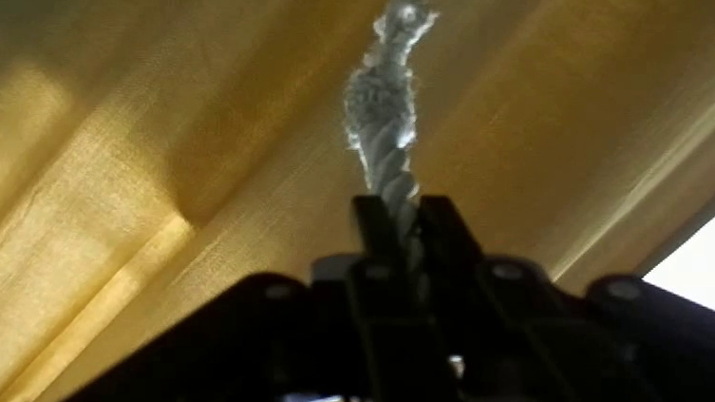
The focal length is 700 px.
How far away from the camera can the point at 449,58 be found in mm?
932

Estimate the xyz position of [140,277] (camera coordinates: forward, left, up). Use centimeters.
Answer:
(99.8, 31.9, -11.2)

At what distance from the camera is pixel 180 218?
3.295 ft

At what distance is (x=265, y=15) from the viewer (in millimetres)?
943

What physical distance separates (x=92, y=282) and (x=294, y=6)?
49.2cm

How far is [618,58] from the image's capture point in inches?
37.56

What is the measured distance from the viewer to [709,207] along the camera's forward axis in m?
0.950

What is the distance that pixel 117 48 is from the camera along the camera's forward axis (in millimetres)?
936

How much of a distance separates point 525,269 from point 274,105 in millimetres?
859

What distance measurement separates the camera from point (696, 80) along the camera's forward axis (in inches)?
35.74

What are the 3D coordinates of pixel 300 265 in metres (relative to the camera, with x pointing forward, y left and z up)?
(0.928, 0.077, -0.085)

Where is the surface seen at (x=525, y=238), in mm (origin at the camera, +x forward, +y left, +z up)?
(925, -211, -46)

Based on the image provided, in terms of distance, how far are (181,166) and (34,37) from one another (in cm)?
29.8

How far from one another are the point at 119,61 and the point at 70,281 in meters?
0.321

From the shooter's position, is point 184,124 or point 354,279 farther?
point 184,124

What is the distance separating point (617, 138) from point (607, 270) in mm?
172

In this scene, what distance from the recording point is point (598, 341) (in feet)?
0.347

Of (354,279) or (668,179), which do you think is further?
(668,179)

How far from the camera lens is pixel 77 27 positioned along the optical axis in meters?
0.952

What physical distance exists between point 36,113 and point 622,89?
2.639 ft

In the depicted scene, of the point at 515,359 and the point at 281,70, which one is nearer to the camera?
the point at 515,359
